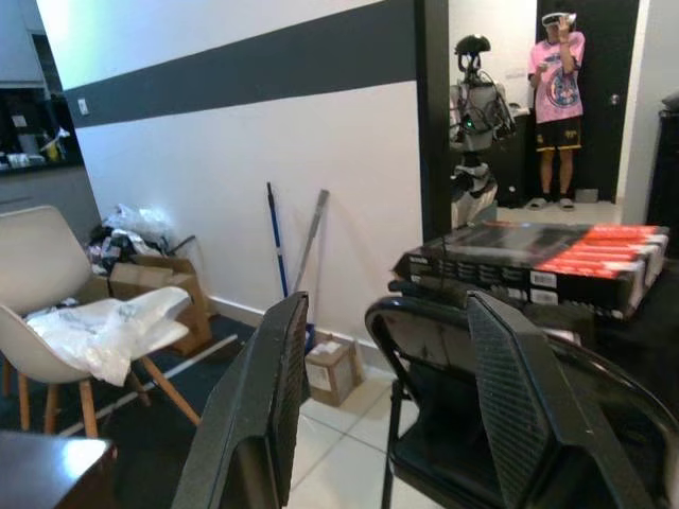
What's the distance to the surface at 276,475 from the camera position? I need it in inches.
Somewhere near 2.6 in.

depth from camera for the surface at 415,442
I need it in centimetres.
Roughly 76.4 cm from the viewpoint.

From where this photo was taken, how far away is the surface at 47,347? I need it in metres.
1.014 m, roughly.

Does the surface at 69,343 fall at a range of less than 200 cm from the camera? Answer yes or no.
yes

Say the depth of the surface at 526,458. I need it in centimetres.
Close to 7.3 cm.

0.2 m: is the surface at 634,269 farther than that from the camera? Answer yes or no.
yes

